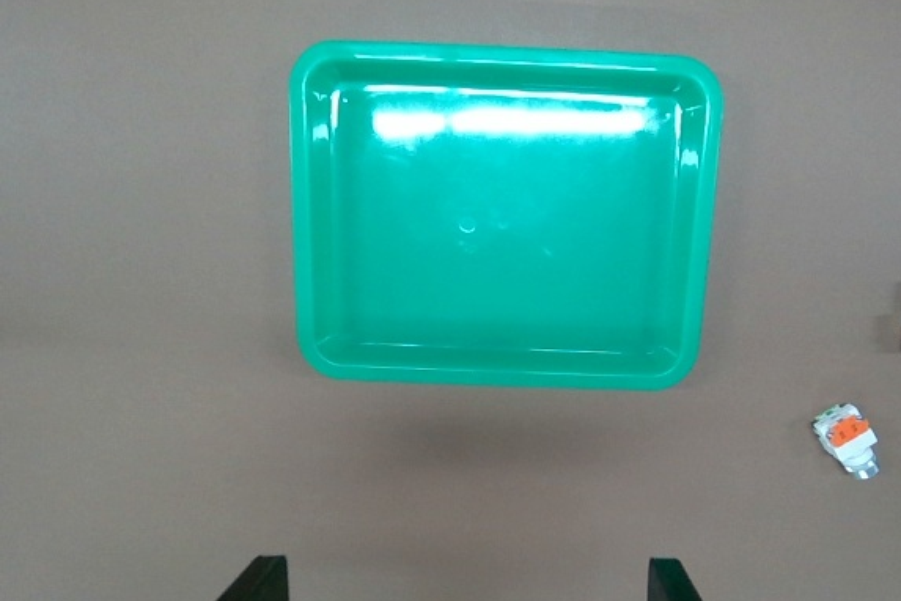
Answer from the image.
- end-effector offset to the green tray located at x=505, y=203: Right: 0.3 in; up: 5.7 in; forward: 14.0 in.
